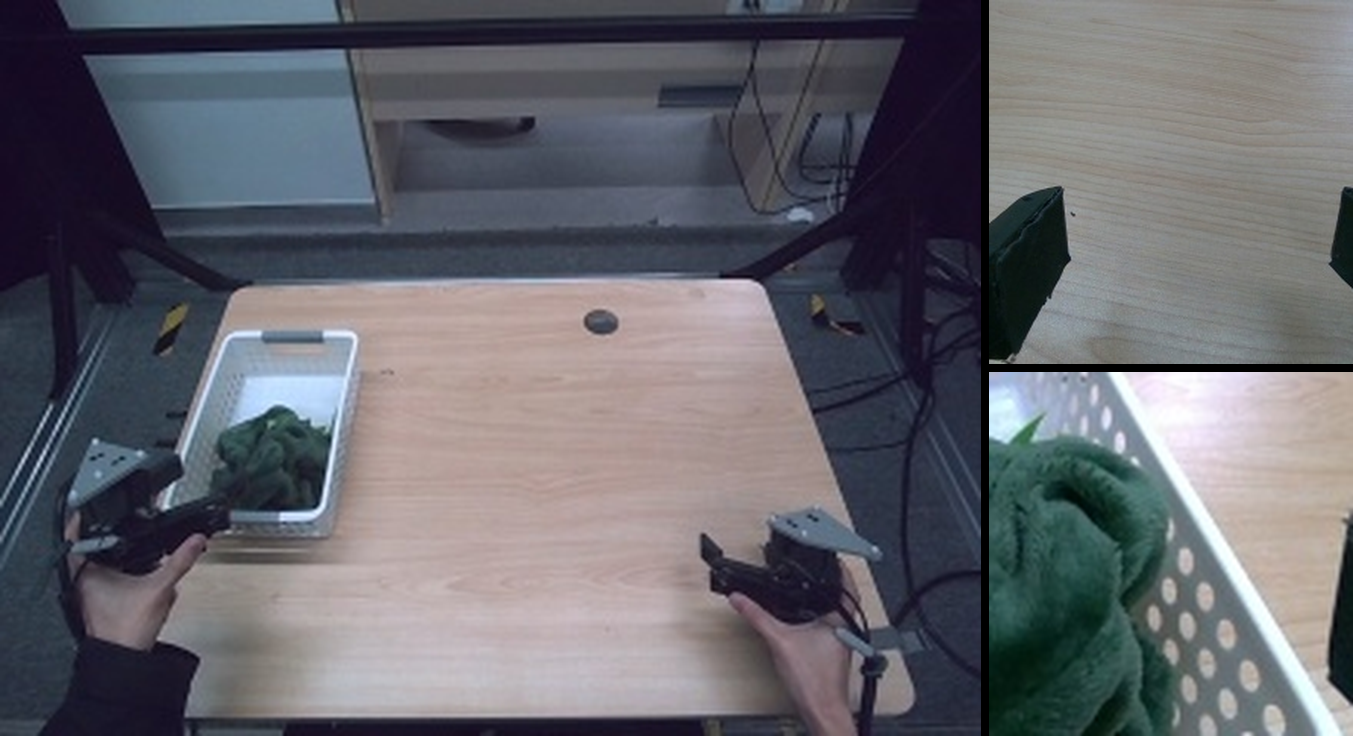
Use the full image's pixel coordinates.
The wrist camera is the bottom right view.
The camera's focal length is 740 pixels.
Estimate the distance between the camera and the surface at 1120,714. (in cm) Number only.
19.0
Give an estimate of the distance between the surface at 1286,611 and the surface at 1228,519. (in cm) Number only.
5.2
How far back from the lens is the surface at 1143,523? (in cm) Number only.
19.3
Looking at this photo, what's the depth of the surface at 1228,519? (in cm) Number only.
35.3
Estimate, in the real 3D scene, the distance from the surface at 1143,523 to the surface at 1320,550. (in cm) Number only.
18.0
